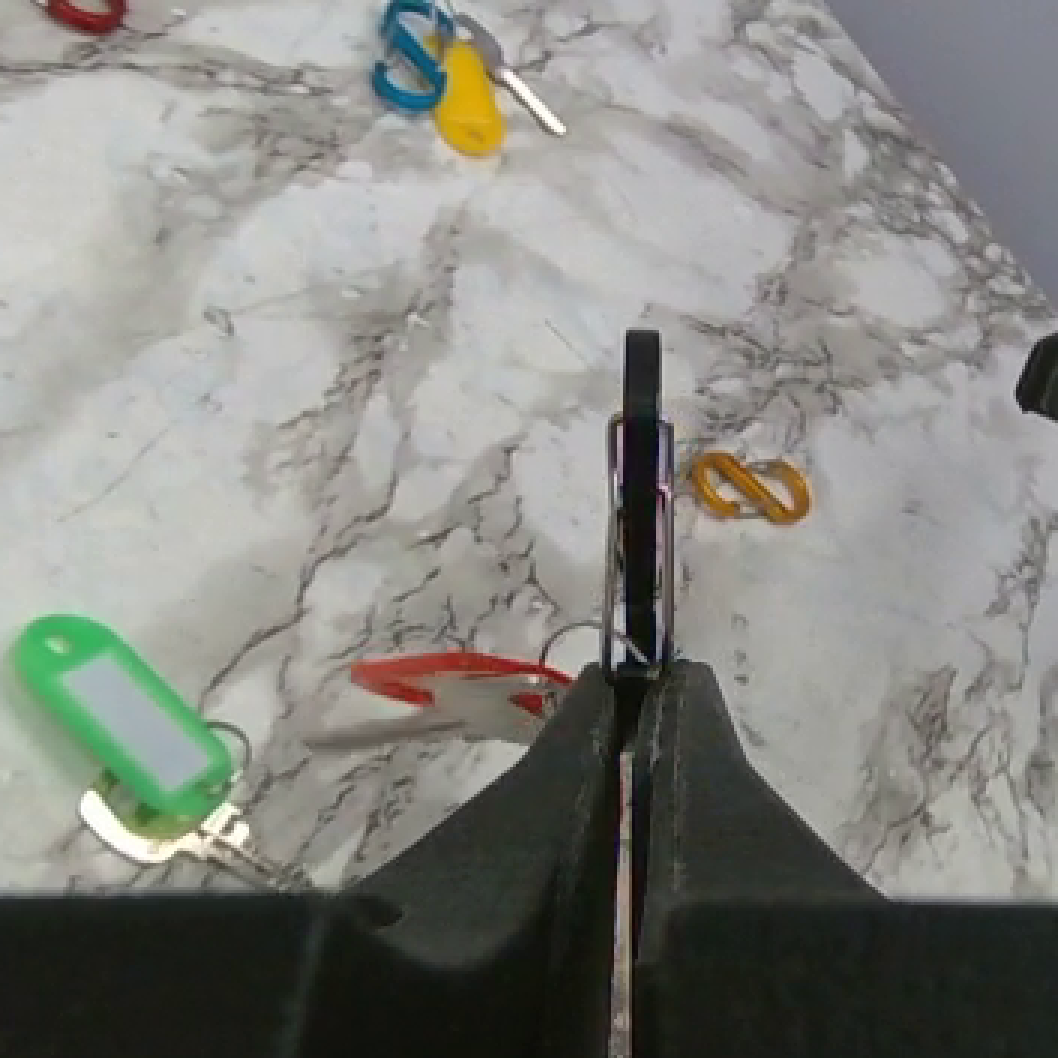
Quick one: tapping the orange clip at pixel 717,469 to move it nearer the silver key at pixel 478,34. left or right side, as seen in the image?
right
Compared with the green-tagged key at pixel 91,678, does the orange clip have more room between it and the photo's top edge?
no
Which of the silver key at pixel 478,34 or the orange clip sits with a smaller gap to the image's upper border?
the silver key
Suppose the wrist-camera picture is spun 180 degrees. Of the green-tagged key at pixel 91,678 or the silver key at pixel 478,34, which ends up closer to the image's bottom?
the silver key
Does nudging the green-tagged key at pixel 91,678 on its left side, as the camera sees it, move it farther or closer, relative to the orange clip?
closer
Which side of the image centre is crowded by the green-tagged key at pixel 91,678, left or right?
left
